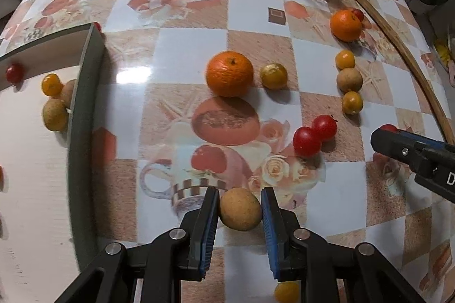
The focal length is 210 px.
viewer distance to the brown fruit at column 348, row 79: 17 centimeters
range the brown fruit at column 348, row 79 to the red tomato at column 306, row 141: 8 centimeters
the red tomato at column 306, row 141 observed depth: 15 centimeters
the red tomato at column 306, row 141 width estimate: 2 centimeters
